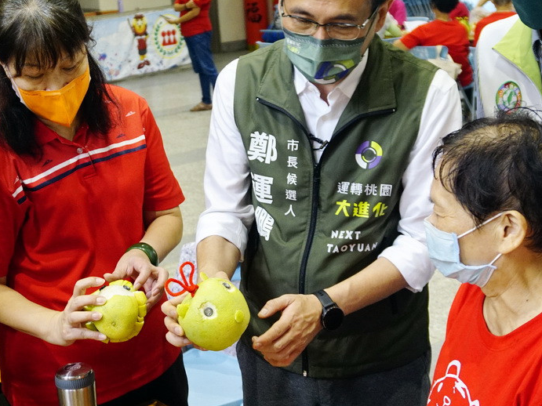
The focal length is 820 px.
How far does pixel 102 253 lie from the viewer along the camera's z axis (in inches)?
69.8

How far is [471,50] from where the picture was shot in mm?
6703

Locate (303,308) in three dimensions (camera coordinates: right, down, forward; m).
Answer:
(0.06, 0.20, 1.58)

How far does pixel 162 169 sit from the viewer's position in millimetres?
1931

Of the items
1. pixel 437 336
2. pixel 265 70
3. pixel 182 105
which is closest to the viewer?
pixel 265 70

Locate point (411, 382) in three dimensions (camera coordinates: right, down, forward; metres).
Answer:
(0.30, 0.39, 1.80)

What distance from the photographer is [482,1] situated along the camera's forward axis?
8.41m

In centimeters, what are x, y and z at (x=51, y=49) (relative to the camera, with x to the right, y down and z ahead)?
(-44, -31, 162)

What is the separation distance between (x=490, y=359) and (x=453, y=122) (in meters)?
0.57

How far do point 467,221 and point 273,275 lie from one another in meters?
0.56

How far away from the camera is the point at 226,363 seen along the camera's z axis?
9.74 feet

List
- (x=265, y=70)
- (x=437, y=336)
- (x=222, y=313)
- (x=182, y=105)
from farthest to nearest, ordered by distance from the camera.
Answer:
(x=182, y=105), (x=437, y=336), (x=265, y=70), (x=222, y=313)

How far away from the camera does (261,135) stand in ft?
5.76

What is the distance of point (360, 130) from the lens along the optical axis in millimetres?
1691

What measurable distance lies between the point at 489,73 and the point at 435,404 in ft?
2.99

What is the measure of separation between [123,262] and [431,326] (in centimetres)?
242

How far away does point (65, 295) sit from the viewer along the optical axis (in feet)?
5.69

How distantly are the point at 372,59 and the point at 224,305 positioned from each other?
613 millimetres

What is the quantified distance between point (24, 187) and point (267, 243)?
0.53 meters

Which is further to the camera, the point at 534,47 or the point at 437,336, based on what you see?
the point at 437,336

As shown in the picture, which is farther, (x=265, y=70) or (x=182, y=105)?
(x=182, y=105)

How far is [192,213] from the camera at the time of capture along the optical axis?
5.52 metres
